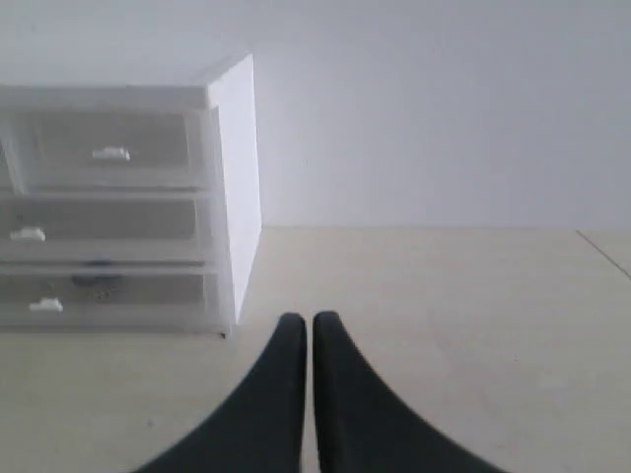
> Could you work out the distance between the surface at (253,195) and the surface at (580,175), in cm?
44.5
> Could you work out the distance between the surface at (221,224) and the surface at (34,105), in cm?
17.7
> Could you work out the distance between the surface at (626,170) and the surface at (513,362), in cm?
38.5
